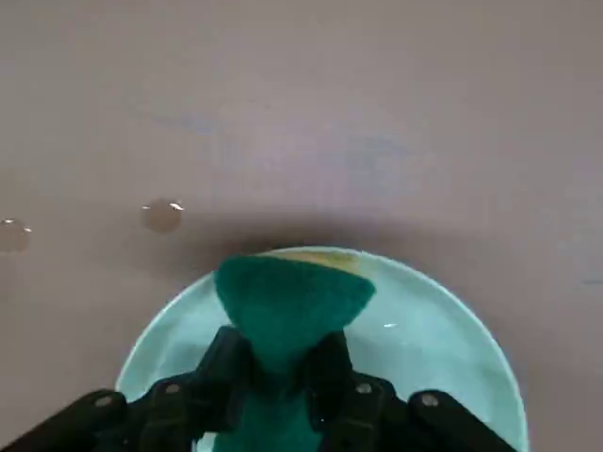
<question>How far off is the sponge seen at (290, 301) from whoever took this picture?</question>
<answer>The sponge seen at (290, 301) sits 12.7 cm from the camera.</answer>
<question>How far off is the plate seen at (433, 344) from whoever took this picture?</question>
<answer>The plate seen at (433, 344) sits 16.8 cm from the camera.</answer>
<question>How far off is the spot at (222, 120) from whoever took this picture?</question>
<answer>The spot at (222, 120) sits 16.7 cm from the camera.</answer>
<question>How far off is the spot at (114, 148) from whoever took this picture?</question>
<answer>The spot at (114, 148) sits 16.9 cm from the camera.</answer>
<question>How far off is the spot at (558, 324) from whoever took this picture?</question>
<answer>The spot at (558, 324) sits 17.2 cm from the camera.</answer>
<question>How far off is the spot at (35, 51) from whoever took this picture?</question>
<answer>The spot at (35, 51) sits 16.5 cm from the camera.</answer>
